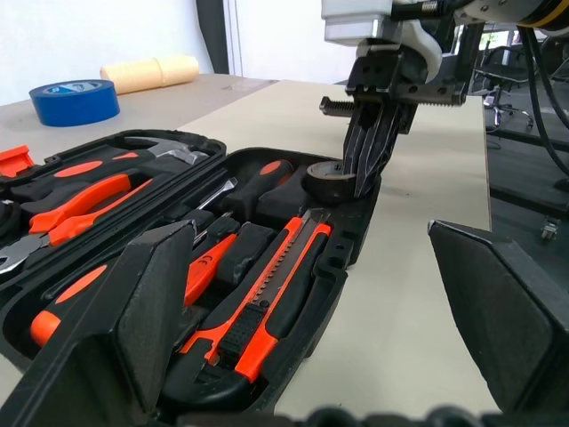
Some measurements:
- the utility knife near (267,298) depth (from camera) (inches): 7.0
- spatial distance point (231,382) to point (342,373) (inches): 2.1
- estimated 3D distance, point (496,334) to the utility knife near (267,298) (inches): 4.7
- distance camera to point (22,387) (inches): 2.0
